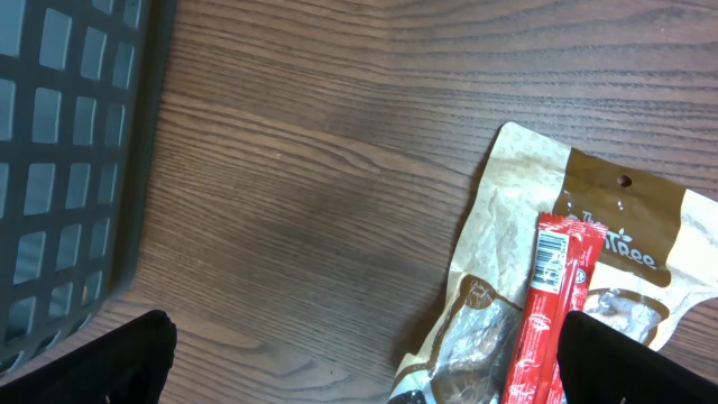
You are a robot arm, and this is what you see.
Operator: How distant is the packet @ (654, 279) from the gripper fingertips?
Robot: 7.8 in away.
